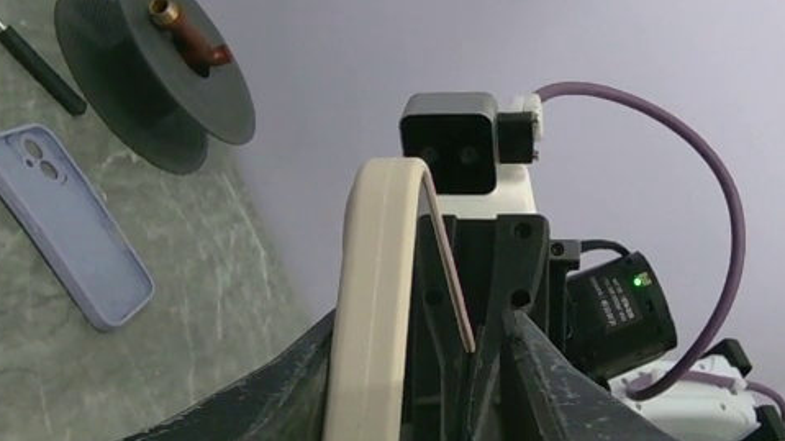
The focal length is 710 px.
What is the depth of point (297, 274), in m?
0.873
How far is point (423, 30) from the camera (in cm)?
83.8
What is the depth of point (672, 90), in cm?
81.4
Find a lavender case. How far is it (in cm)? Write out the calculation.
Location: (20, 156)
Edge pixels: (2, 131), (133, 313)
Apparent span = sqrt((133 - 2)^2 + (313 - 131)^2) = 224 px
Physical span ≈ 15.4 cm
Distance = focal length * physical span / apparent span = 710 * 15.4 / 224 = 48.8 cm
